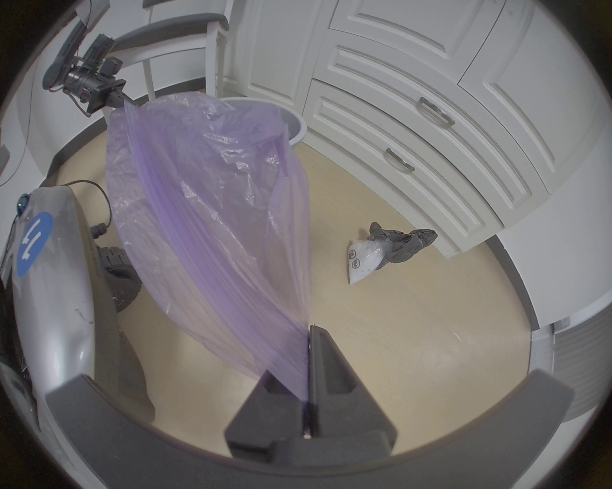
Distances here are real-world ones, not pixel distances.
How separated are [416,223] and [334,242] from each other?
0.36 meters

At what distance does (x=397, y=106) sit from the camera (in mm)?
338

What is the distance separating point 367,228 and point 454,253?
1.264 ft

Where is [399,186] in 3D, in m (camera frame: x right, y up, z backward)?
(0.325, 0.201, -0.503)

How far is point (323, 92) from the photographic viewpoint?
43.6 centimetres

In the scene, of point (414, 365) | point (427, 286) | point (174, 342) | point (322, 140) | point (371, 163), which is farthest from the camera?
point (322, 140)

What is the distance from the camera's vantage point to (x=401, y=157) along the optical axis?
43.8 cm

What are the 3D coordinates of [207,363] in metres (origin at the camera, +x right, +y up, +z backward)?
(-0.187, -0.226, -0.242)

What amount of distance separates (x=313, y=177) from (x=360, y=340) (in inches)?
19.90

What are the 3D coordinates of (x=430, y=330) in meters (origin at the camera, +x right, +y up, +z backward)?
(0.377, -0.260, -0.391)

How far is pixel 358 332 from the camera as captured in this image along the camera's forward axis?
1.135 feet

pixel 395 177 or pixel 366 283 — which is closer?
pixel 366 283

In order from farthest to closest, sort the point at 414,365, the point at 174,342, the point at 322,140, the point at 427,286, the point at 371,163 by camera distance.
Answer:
the point at 322,140, the point at 371,163, the point at 427,286, the point at 414,365, the point at 174,342

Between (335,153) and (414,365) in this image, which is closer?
(414,365)

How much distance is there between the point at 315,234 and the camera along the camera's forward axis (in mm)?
434

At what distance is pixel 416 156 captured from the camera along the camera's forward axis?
404mm

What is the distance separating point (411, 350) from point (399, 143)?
59.9 cm

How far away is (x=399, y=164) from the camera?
0.45 meters

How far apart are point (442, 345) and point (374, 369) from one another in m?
0.28

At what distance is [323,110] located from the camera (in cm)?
48.5

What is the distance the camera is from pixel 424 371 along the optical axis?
330mm

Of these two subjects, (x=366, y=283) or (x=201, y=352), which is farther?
(x=366, y=283)

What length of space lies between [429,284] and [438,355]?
0.23 m
